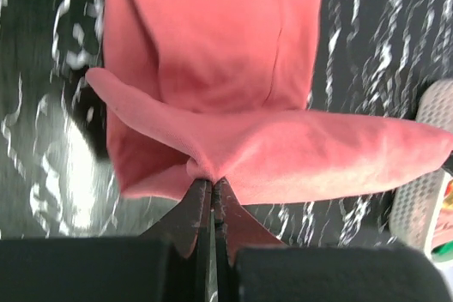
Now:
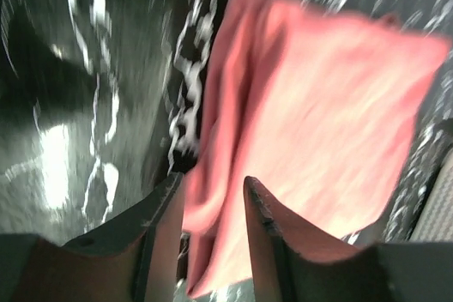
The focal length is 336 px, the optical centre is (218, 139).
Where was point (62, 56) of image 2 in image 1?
out of view
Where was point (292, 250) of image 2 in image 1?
on the gripper
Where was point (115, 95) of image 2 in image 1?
out of view
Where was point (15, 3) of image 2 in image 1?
out of view
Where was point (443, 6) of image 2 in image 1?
out of view
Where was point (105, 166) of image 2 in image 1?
out of view
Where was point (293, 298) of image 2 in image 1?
on the gripper
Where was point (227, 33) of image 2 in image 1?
out of view
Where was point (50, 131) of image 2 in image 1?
out of view
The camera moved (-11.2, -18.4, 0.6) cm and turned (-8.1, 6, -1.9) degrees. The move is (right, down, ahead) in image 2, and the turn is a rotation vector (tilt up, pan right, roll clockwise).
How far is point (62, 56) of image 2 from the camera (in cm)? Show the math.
In image 1: out of view, so can't triangulate
Estimated depth ≈ 15.8 cm
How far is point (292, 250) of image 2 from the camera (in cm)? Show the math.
In image 1: it moves with the camera, so can't triangulate
Estimated depth ≈ 6.6 cm
